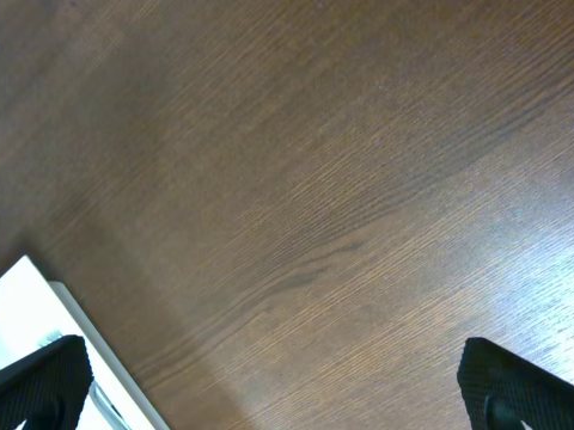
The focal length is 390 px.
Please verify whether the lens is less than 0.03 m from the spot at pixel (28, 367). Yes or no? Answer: no
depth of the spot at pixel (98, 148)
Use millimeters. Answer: 356 mm
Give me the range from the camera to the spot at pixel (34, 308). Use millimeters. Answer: 350 mm
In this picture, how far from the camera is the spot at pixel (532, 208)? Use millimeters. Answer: 303 mm
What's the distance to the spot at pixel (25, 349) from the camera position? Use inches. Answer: 14.2 in
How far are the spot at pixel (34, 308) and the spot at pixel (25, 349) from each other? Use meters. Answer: 0.047 m
